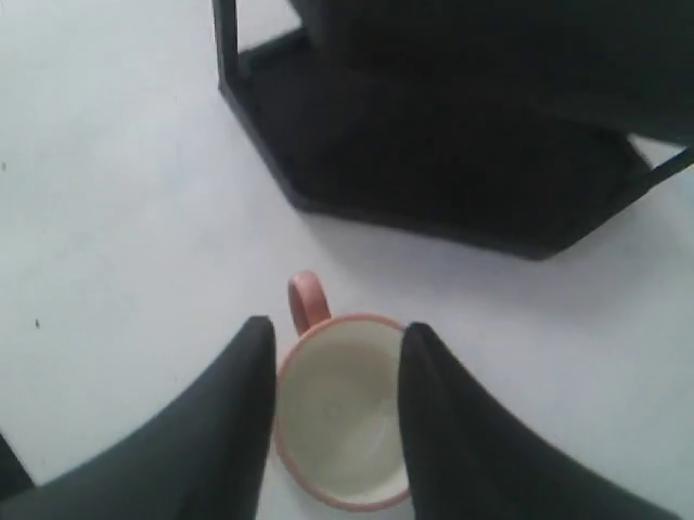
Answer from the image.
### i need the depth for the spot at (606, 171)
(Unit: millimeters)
About 412 mm from the camera.

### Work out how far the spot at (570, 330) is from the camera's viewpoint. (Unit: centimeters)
Roughly 37.5 cm from the viewpoint.

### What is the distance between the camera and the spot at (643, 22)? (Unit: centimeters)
22.1 cm.

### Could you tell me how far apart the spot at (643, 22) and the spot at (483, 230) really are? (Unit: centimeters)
~18.0 cm

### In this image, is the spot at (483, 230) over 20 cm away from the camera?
Yes.

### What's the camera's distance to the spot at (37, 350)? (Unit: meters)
About 0.322 m from the camera.

